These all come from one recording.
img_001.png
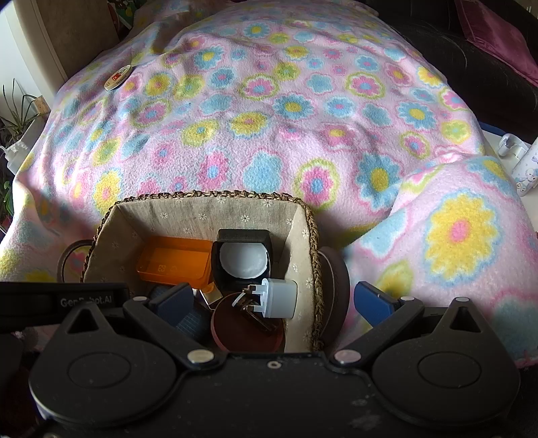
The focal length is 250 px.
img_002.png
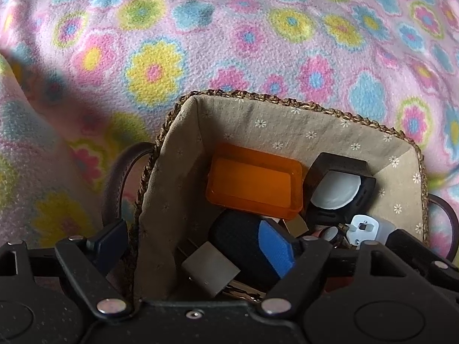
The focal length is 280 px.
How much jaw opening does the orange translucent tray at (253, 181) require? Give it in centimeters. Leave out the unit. 5.7
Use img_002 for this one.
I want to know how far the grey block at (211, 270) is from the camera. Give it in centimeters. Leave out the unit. 21.4
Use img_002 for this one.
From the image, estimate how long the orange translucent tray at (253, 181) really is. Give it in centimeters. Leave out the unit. 8.9
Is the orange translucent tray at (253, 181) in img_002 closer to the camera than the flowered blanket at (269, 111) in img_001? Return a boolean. True
